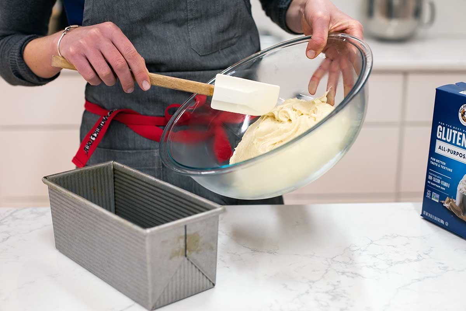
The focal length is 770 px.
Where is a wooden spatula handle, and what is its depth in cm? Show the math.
Location: (153, 79)
Endpoints: (51, 60), (212, 91)
Span in pixels = sqrt((212 - 51)**2 + (91 - 60)**2) = 164 px
Real span ~ 19.5 cm
Depth = focal length * real span / span in pixels = 770 * 19.5 / 164 = 91.6 cm
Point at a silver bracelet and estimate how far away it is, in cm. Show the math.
Location: (63, 35)
Endpoints: (56, 49), (72, 25)
Span in pixels = sqrt((72 - 56)**2 + (49 - 25)**2) = 29 px
Real span ~ 3.7 cm
Depth = focal length * real span / span in pixels = 770 * 3.7 / 29 = 98.2 cm
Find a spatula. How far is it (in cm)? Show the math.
Location: (219, 93)
Endpoints: (51, 61), (275, 100)
Span in pixels = sqrt((275 - 51)**2 + (100 - 61)**2) = 227 px
Real span ~ 27.6 cm
Depth = focal length * real span / span in pixels = 770 * 27.6 / 227 = 93.6 cm
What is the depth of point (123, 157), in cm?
111.3
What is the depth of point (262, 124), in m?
0.967
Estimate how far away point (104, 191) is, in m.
0.935
